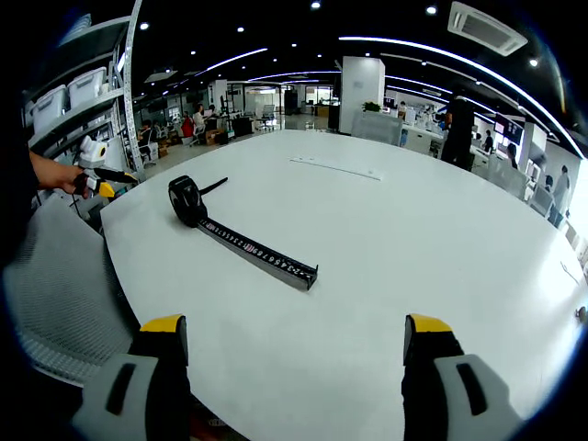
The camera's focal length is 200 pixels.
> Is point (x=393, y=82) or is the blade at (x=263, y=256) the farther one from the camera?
point (x=393, y=82)
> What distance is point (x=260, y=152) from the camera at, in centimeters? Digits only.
71
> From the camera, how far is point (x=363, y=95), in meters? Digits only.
4.25
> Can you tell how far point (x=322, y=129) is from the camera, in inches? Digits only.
202
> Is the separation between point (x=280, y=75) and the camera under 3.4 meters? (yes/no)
no
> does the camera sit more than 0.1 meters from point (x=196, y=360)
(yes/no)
yes
